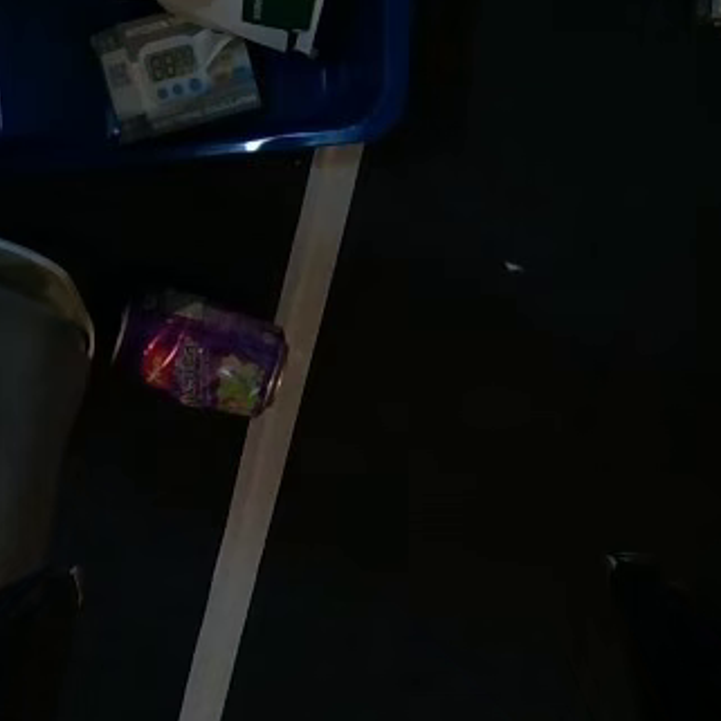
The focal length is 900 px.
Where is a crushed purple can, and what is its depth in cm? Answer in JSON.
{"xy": [203, 353], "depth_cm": 55.3}
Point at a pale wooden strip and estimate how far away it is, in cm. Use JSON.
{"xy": [338, 162], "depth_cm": 58.3}
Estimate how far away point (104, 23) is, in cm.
54.5
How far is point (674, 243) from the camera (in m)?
0.613
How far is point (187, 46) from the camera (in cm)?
52.5
